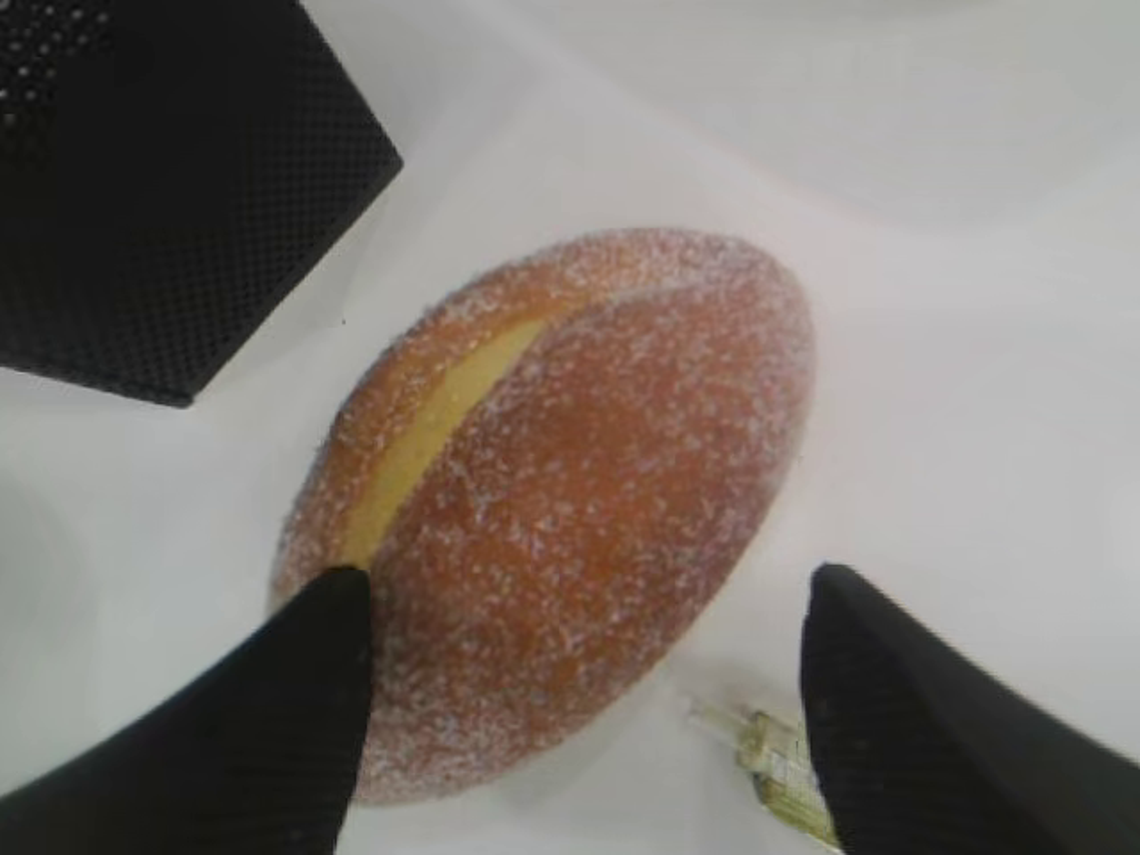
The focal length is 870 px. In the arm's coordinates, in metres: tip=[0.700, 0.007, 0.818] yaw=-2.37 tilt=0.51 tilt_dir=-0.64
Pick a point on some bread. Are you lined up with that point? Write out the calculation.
Bread: pixel (572, 519)
Where the gripper would land: (588, 629)
Offset right in the picture ≈ -0.002 m
Offset up in the picture ≈ 0.015 m
Picture right, in the arm's axes = (cos(yaw), sin(yaw)) = (cos(-2.37), sin(-2.37)) = (-0.717, -0.697)
Picture up, in the arm's axes = (-sin(yaw), cos(yaw)) = (0.697, -0.717)
Move = offset right × picture right + offset up × picture up = -0.002 × (-0.717, -0.697) + 0.015 × (0.697, -0.717) = (0.012, -0.009) m
Goal = tip + move = (0.700, 0.007) + (0.012, -0.009) = (0.712, -0.002) m
Distance to move = √(0.012² + (-0.009)²) = 0.015 m
Lined up (within 0.02 m)? 0.015 < 0.02, so yes
